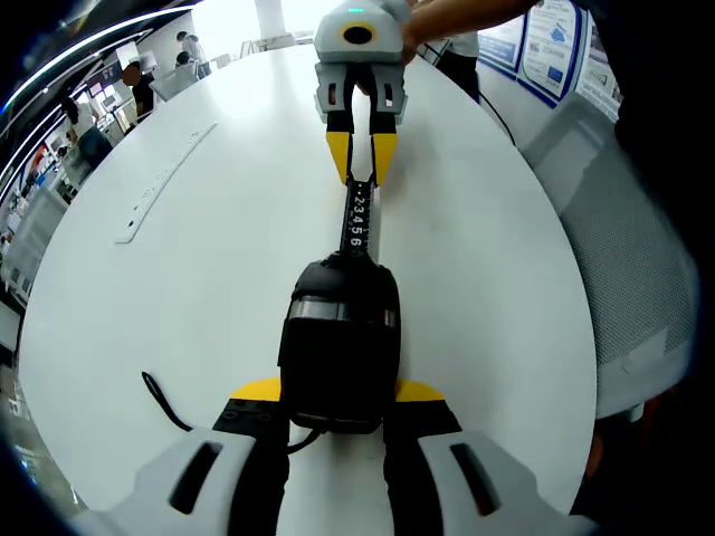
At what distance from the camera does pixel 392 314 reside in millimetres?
83

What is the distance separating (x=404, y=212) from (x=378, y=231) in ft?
0.119

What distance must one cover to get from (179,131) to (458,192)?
1.887 feet

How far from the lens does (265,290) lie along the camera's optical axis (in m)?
0.178

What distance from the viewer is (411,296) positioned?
0.571 ft

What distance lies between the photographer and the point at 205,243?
0.201 metres

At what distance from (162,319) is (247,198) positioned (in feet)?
0.497

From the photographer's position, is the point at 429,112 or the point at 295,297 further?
the point at 429,112

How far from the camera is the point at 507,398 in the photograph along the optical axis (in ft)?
0.430

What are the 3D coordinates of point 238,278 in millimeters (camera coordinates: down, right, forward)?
(6, -90, 183)

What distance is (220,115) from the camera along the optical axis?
37.3 cm

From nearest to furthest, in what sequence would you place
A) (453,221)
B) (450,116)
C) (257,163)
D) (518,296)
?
1. (518,296)
2. (453,221)
3. (257,163)
4. (450,116)

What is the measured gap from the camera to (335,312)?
0.079 metres

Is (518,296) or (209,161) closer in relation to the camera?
(518,296)

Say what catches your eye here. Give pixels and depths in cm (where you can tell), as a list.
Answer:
- grey mesh chair (626,245)
- white power strip (164,181): 26.4 cm
- black tape measure case (339,343): 7.6 cm

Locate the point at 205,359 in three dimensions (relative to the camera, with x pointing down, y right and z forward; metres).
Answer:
(0.067, -0.109, 0.150)

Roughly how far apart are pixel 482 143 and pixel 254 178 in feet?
1.126

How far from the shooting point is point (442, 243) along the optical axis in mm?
197
